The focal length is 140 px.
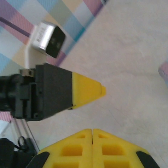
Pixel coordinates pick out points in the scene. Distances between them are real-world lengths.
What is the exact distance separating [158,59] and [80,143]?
350 millimetres

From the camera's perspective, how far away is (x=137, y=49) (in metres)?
0.409

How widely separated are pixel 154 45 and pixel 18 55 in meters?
0.537

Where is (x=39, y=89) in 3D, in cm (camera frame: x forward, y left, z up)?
(15.5, 4.9, -0.7)

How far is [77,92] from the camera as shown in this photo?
0.472ft

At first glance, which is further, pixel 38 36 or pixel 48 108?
pixel 38 36

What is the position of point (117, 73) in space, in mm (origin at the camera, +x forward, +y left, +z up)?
(412, -100, 31)

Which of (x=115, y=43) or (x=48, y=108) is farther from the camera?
(x=115, y=43)

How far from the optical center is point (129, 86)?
0.363 metres

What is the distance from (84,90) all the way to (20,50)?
56.1 cm

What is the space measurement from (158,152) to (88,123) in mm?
186

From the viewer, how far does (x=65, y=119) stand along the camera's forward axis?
45.5cm

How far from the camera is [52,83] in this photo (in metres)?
0.147

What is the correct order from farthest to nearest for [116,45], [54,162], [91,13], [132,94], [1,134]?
1. [91,13]
2. [1,134]
3. [116,45]
4. [132,94]
5. [54,162]

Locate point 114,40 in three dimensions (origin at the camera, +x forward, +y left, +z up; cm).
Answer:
(49.8, -11.0, 15.9)

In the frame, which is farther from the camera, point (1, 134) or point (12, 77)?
point (1, 134)

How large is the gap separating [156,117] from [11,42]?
1.949ft

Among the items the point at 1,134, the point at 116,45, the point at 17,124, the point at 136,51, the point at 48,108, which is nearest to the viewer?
the point at 48,108

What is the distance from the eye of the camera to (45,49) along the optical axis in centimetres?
19.2

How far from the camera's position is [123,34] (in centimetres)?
48.4

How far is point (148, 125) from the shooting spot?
11.29 inches

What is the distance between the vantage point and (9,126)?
66.9 cm

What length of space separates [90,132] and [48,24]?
0.549ft
